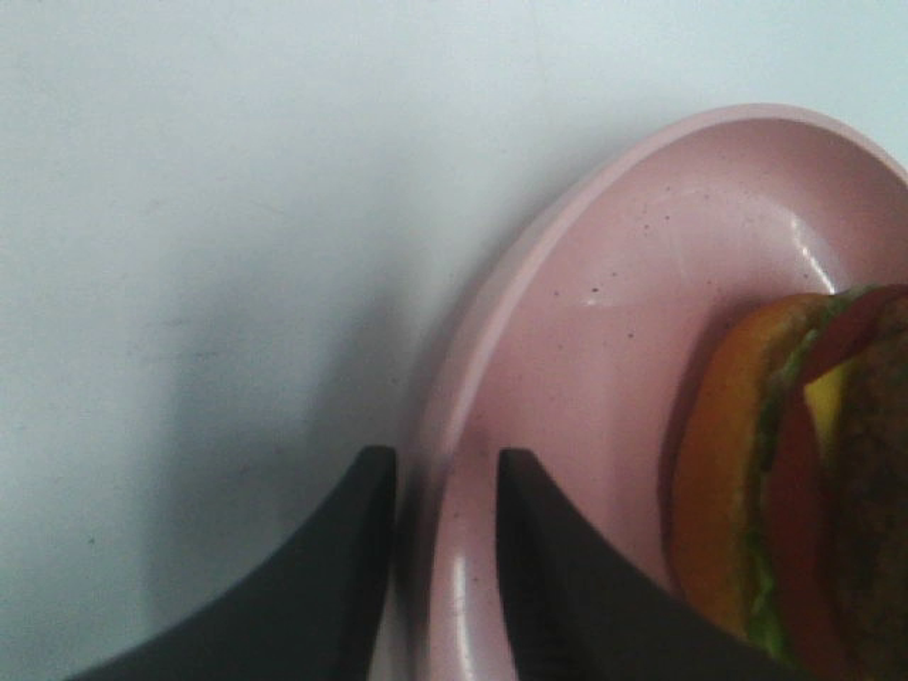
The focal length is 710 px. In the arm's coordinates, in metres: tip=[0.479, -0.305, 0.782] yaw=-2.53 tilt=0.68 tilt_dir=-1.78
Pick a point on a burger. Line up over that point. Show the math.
Burger: pixel (789, 502)
Where the gripper would land: (395, 481)
Error right in the image ≈ 0.067 m
Error up in the image ≈ -0.004 m
Image right, in the arm's axes = (cos(yaw), sin(yaw)) = (cos(-2.53), sin(-2.53)) = (-0.819, -0.574)
Image up, in the arm's axes = (-sin(yaw), cos(yaw)) = (0.574, -0.819)
Move = error right · image right + error up · image up = 0.067 · (-0.819, -0.574) + (-0.004) · (0.574, -0.819) = (-0.057, -0.035) m
Target = tip + move = (0.479, -0.305) + (-0.057, -0.035) = (0.422, -0.340) m
Distance to move = √((-0.057)² + (-0.035)²) = 0.067 m
Lined up already (within 0.02 m)? 0.067 ≥ 0.02, so no
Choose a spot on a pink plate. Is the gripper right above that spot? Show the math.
Pink plate: pixel (742, 206)
Where the gripper would land: (395, 481)
Error right in the image ≈ 0.086 m
Error up in the image ≈ 0.063 m
Image right, in the arm's axes = (cos(yaw), sin(yaw)) = (cos(-2.53), sin(-2.53)) = (-0.819, -0.574)
Image up, in the arm's axes = (-sin(yaw), cos(yaw)) = (0.574, -0.819)
Move = error right · image right + error up · image up = 0.086 · (-0.819, -0.574) + 0.063 · (0.574, -0.819) = (-0.034, -0.101) m
Target = tip + move = (0.479, -0.305) + (-0.034, -0.101) = (0.445, -0.406) m
Distance to move = √((-0.034)² + (-0.101)²) = 0.107 m
Lined up (within 0.02 m)? 0.107 ≥ 0.02, so no
